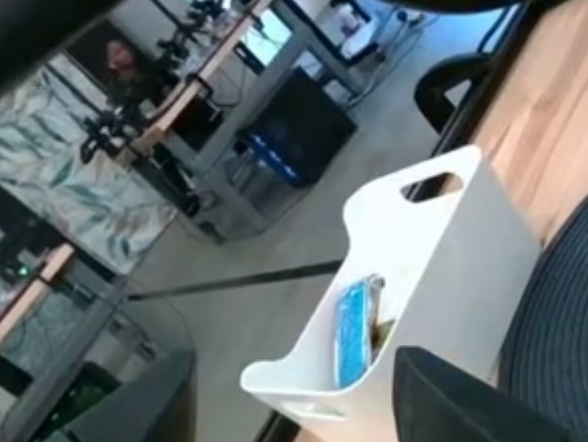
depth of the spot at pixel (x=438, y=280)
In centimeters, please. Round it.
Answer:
38
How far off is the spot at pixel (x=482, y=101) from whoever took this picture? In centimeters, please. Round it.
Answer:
67
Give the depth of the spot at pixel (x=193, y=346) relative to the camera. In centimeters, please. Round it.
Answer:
326
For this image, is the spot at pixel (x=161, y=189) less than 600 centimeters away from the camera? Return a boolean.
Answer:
True
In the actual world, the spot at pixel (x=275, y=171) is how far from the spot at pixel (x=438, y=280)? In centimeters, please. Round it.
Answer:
326
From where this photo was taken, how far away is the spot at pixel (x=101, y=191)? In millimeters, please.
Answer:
5559
